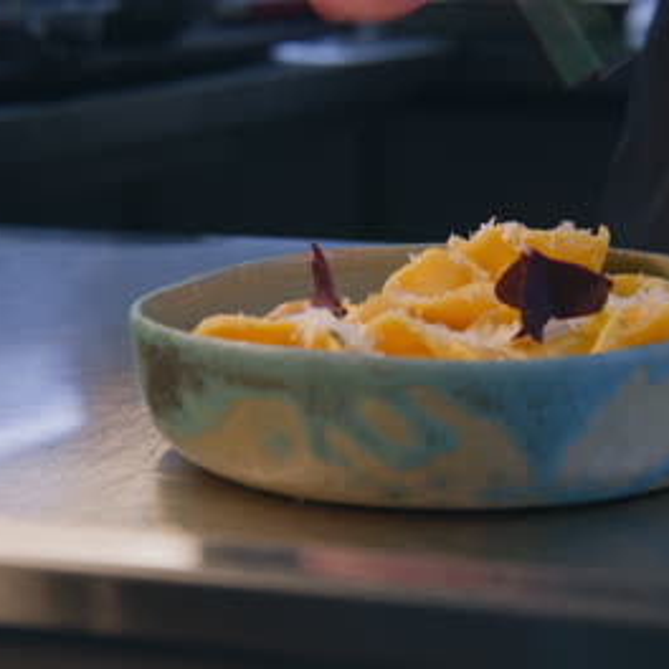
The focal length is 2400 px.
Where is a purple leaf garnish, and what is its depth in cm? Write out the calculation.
Pixel: (551, 292)
Edge pixels: (497, 292), (609, 290)
Apparent size = √((609 − 497)² + (292 − 290)²) = 112 px
Real size ≈ 3.5 cm
Depth = focal length × real size ÷ apparent size = 2400 × 3.5 ÷ 112 = 75.0 cm
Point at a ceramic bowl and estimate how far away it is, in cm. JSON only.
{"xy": [454, 399], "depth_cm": 69.9}
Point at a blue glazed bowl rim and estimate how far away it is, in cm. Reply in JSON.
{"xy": [475, 366], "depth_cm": 69.8}
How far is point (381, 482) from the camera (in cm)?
71.4
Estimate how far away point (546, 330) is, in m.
0.749
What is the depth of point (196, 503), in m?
0.740
